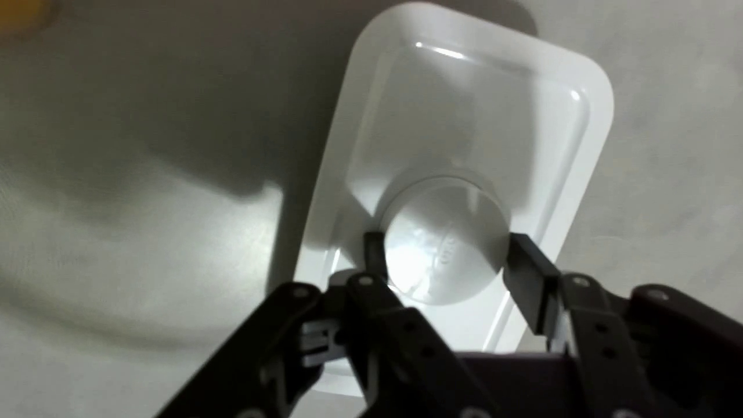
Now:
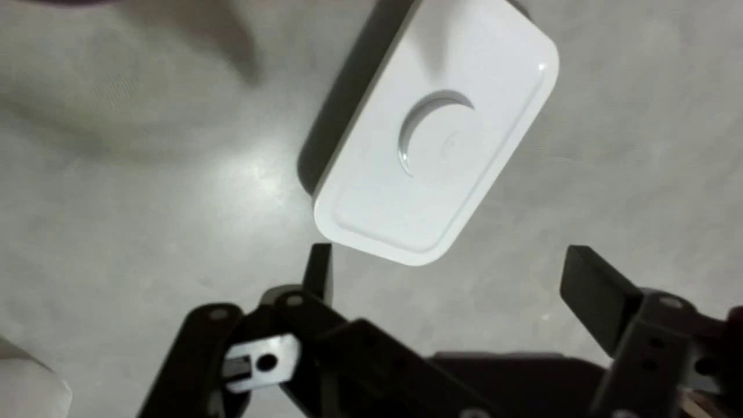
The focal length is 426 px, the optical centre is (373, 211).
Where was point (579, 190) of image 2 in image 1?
[632, 273]
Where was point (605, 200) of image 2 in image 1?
[665, 282]
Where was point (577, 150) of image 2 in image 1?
[625, 225]
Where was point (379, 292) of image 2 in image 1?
out of view
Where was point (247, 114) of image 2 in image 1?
[184, 219]
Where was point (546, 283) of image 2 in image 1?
hidden
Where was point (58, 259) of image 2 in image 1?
out of view
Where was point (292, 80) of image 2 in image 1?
[244, 170]
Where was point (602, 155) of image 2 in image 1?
[656, 228]
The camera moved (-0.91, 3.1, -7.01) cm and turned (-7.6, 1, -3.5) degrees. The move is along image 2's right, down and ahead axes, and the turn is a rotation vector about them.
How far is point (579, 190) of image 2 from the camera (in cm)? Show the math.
Same point in image 1: (632, 273)
Lens distortion: small
With the camera's turn undone = (632, 273) rotated by (7.6, -1, 3.5) degrees = (616, 231)
Shift in y = 231 - 190 = 41 px
Pixels from centre = 231 - 211 = 20 px
Depth = (focal length · move down - pixels from centre · move ahead) / shift = (426 · 3.1 - 20 · (-7.01)) / 41 = (1320.6 - (-140.2)) / 41 = 1460.8 / 41 = 35.6 cm
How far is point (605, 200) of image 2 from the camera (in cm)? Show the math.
Same point in image 1: (665, 282)
Lens distortion: small
With the camera's turn undone = (665, 282) rotated by (7.6, -1, 3.5) degrees = (647, 241)
Shift in x = 647 - 605 = 42 px
Pixels from centre = 647 - 373 = 274 px
Depth = (focal length · move right - pixels from centre · move ahead) / shift = (426 · (-0.91) - 274 · (-7.01)) / 42 = (-387.66 - (-1920.74)) / 42 = 1533.08 / 42 = 36.5 cm
